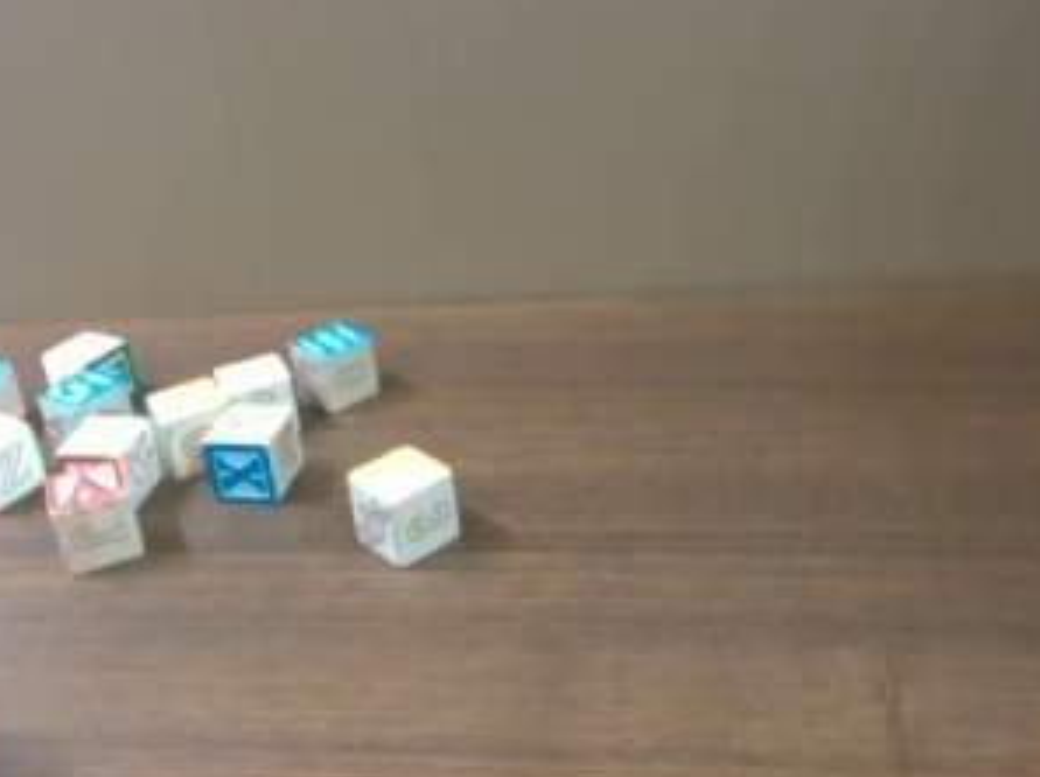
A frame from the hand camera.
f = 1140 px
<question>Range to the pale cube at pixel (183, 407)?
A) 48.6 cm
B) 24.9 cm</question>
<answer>A</answer>
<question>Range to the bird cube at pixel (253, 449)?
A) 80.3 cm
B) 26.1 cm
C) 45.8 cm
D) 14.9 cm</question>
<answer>C</answer>
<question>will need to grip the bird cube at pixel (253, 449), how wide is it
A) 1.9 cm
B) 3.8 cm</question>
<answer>B</answer>
